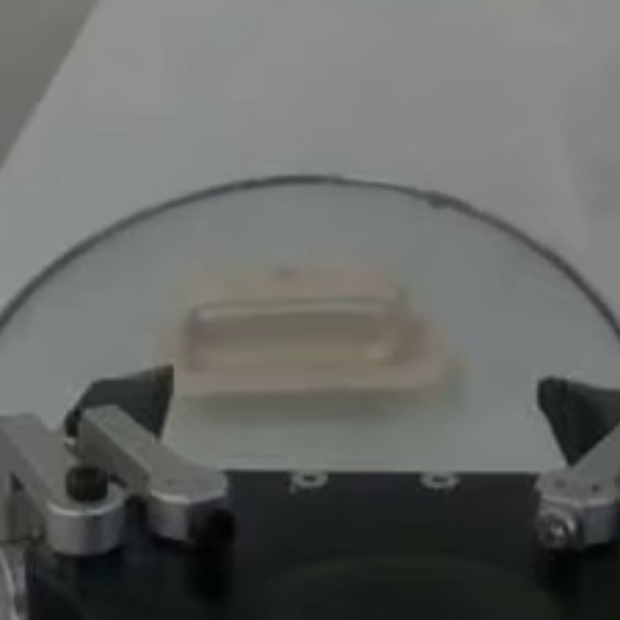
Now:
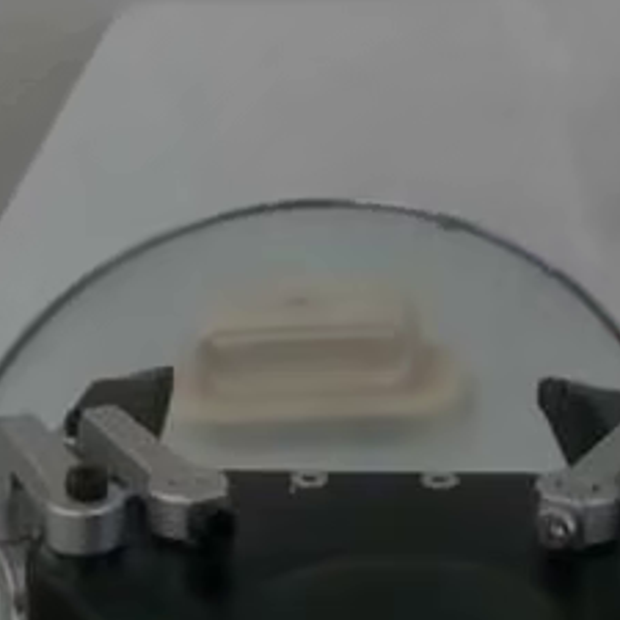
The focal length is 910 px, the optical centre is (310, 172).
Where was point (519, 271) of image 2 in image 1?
[507, 250]
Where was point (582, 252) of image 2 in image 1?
[571, 231]
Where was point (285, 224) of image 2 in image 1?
[273, 200]
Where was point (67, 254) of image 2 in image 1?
[54, 228]
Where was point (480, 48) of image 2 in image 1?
[472, 27]
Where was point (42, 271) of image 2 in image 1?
[29, 244]
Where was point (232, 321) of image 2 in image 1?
[219, 294]
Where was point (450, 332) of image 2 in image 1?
[438, 309]
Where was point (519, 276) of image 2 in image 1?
[507, 255]
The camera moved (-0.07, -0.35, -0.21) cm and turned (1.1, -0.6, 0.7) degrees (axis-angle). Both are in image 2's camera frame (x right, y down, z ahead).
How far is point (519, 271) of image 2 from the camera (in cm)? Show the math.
Match in image 1: (507, 250)
Lens distortion: small
With the camera's turn undone = (507, 250) rotated by (-1.1, 0.6, -0.7) degrees = (518, 265)
Shift in y = 265 - 271 = -6 px, too small to triangulate
Depth by eye ≈ 42.9 cm
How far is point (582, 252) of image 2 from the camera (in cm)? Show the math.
Match in image 1: (571, 231)
Lens distortion: small
With the camera's turn undone = (571, 231) rotated by (-1.1, 0.6, -0.7) degrees = (583, 246)
Shift in y = 246 - 252 = -6 px, too small to triangulate
Depth by eye ≈ 44.5 cm
